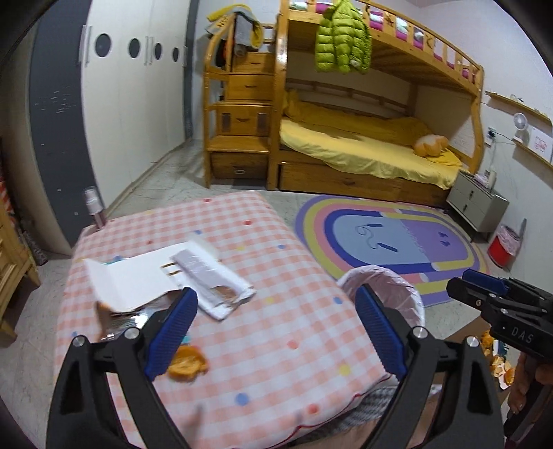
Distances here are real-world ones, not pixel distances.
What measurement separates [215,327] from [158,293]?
0.083m

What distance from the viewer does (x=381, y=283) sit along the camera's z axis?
537mm

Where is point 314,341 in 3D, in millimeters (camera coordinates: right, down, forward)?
(46, 129, 229)

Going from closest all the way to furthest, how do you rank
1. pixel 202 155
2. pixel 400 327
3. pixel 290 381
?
pixel 400 327 < pixel 290 381 < pixel 202 155

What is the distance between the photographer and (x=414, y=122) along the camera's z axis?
2.039 metres

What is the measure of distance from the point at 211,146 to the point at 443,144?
2124mm

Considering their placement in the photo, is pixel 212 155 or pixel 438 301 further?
pixel 212 155

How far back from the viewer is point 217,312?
0.245 meters

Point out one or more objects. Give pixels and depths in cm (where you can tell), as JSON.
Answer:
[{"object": "rainbow rug", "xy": [391, 242], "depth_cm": 108.1}, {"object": "orange peel", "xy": [187, 363], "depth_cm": 18.1}, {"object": "pink checked table", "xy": [277, 352], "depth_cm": 21.6}, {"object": "small bottle", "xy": [93, 207], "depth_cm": 32.7}, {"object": "wooden bunk bed", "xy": [363, 149], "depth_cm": 130.4}, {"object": "grey nightstand", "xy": [477, 207]}]

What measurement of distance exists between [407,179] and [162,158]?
2.132 meters

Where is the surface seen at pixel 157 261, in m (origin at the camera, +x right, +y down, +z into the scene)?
(-0.172, 0.041, 0.273)

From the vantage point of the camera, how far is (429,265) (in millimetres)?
948

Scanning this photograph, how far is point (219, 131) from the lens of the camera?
1.473 m

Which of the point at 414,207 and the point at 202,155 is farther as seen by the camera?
the point at 202,155

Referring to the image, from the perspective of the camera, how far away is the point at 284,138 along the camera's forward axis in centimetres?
120.3

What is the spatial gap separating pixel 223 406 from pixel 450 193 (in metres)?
2.028

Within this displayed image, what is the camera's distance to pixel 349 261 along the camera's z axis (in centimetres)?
94.4

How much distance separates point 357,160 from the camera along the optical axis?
1257 mm
